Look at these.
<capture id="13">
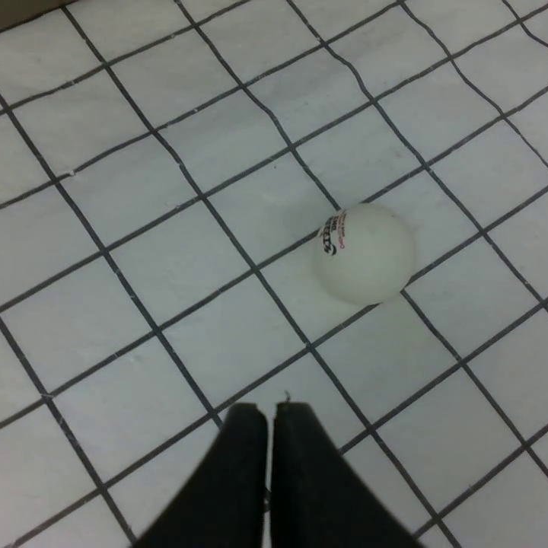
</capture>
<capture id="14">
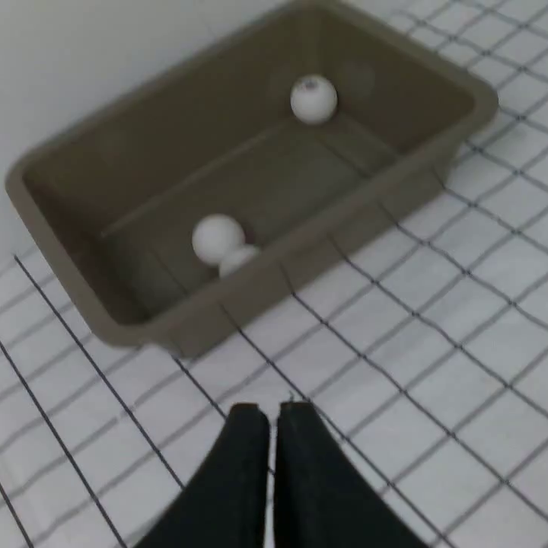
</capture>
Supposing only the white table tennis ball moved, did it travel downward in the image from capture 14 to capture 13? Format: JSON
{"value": "yes"}
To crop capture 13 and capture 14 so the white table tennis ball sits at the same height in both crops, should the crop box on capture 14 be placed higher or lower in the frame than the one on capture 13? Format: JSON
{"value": "higher"}
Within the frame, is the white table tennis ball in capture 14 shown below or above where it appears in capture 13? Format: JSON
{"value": "above"}
